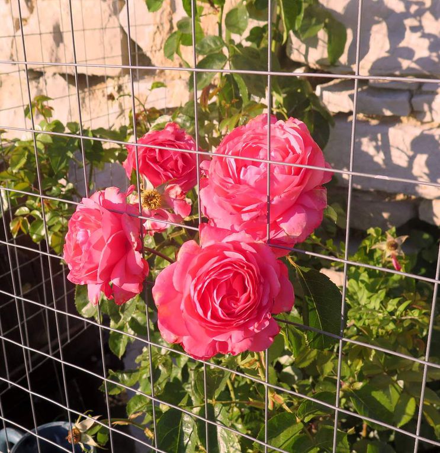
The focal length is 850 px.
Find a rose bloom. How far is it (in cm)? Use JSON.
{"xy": [222, 294], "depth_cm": 58.6}
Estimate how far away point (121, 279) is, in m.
0.649
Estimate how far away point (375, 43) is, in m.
1.073
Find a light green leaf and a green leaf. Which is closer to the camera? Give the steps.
Light green leaf: at (280, 431), depth ≈ 72.4 cm
Green leaf: at (321, 307), depth ≈ 63.2 cm
Comparison: 63.2 < 72.4
Closer: green leaf
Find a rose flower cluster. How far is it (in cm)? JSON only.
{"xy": [230, 240], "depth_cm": 59.4}
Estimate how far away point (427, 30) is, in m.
1.032
